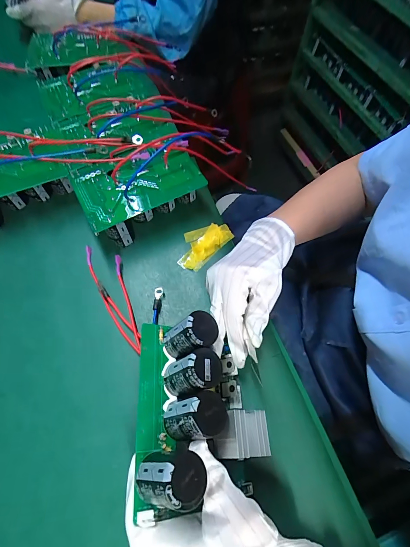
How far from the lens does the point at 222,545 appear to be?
19.4cm

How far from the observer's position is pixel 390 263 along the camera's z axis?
29.5 cm

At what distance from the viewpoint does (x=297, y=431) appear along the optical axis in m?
0.29

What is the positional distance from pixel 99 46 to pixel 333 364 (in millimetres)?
658

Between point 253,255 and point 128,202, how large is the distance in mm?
175

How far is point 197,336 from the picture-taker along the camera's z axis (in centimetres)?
25.8

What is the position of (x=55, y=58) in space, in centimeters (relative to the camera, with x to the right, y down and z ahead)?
(-25.9, -37.2, 49.4)

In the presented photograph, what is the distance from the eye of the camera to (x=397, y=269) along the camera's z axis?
11.25 inches

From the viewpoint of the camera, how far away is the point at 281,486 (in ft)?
0.90

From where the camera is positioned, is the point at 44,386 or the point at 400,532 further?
the point at 400,532

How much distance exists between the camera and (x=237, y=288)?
0.933ft

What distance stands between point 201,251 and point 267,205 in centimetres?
25.6

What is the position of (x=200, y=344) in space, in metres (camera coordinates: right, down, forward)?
(-0.004, 0.064, 0.257)

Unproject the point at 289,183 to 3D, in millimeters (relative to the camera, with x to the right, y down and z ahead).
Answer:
(460, -485, 1541)

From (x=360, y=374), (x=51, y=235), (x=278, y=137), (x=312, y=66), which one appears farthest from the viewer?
(x=278, y=137)

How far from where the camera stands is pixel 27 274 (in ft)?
1.25

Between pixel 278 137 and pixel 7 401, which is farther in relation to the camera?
pixel 278 137

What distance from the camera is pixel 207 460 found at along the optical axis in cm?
23.1

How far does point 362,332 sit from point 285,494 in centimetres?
18.3

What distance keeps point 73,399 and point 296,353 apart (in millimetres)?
304

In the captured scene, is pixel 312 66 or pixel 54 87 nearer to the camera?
pixel 54 87

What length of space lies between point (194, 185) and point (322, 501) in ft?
1.22

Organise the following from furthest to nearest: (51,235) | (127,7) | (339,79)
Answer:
(339,79)
(127,7)
(51,235)
